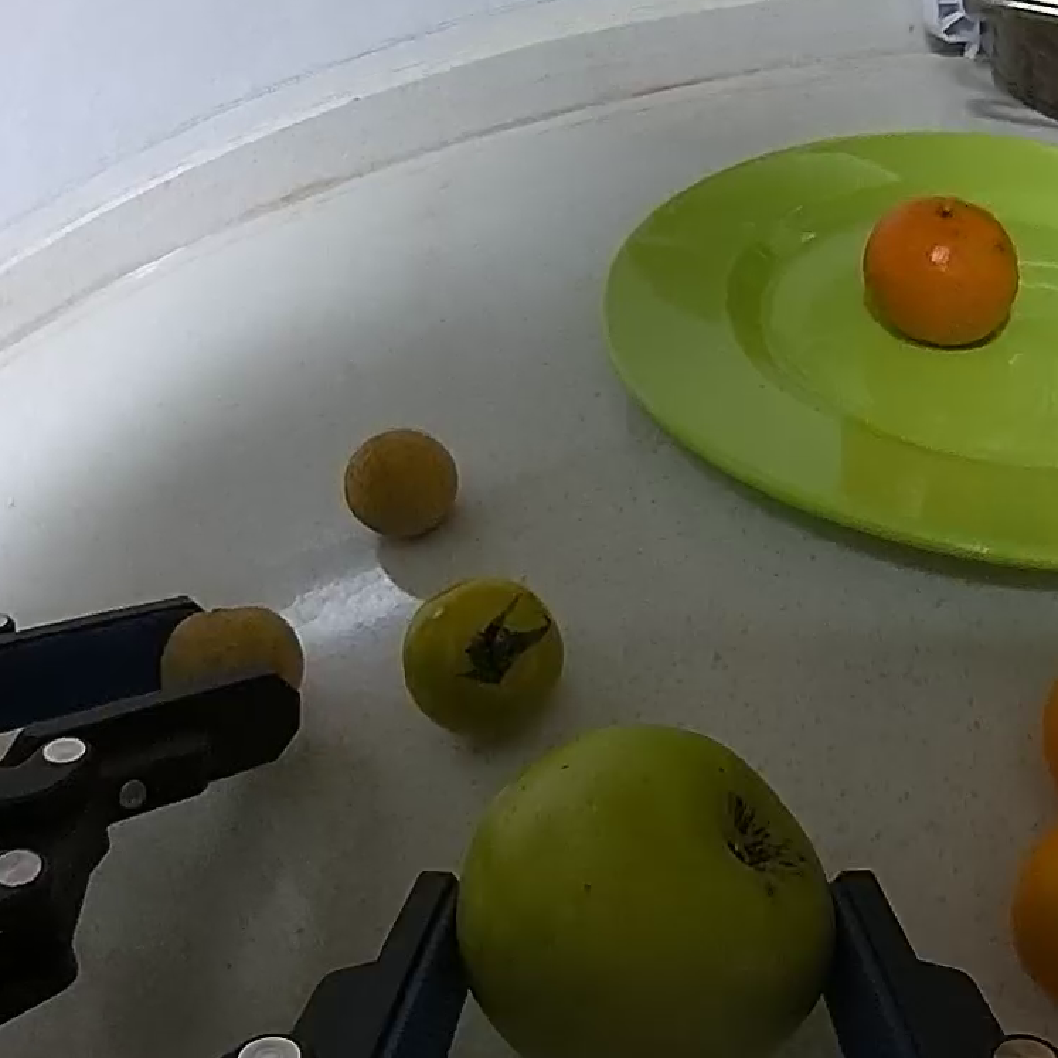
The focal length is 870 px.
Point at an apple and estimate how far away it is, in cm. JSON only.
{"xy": [643, 898], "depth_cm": 9.0}
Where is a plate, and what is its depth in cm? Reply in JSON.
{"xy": [704, 419], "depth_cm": 18.7}
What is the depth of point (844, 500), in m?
0.17
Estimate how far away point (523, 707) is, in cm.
15.7
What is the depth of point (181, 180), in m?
0.36
